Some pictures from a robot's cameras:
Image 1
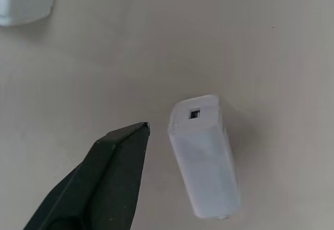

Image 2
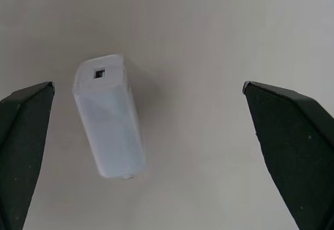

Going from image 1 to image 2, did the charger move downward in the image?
no
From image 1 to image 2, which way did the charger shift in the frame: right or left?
left
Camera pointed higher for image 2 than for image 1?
no
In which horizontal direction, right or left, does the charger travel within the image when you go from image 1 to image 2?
left
